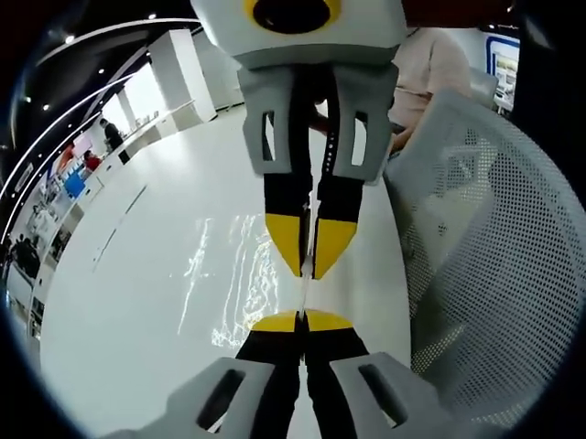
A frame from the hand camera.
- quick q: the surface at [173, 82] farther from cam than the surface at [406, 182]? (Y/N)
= Y
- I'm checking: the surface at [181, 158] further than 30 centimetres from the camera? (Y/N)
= Y
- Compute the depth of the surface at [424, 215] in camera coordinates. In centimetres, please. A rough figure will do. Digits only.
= 18
